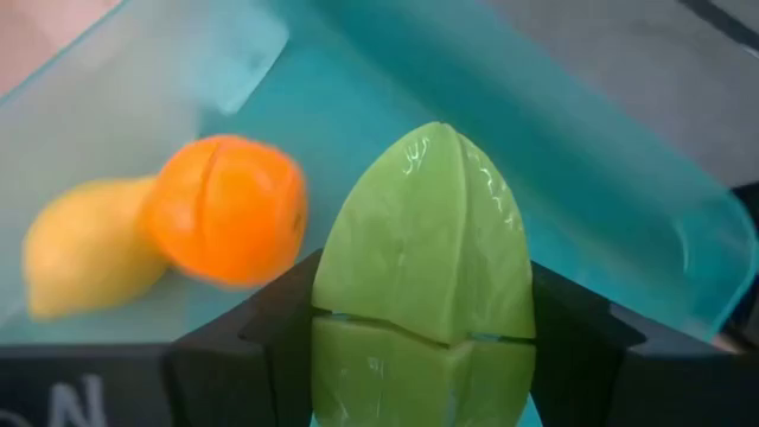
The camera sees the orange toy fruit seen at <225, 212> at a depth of 12.2 cm.
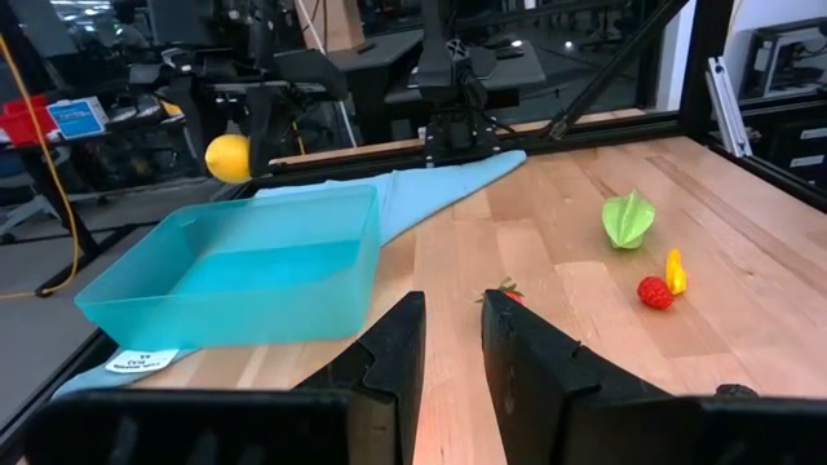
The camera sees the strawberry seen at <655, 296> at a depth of 33.1 cm.
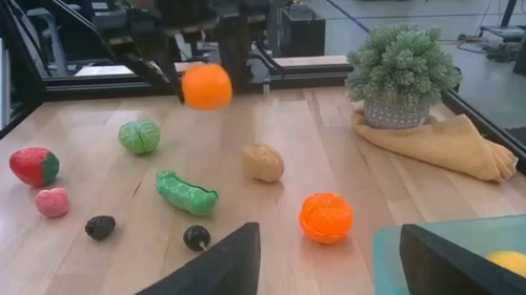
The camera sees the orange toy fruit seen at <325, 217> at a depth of 32.1 cm.
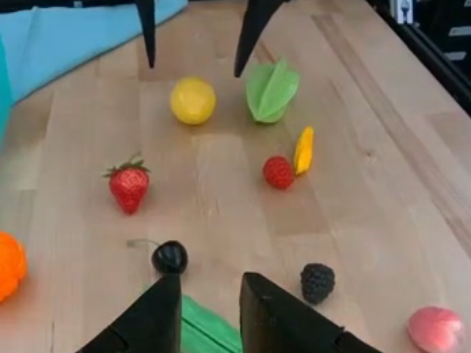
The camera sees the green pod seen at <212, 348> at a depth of 24.9 cm.
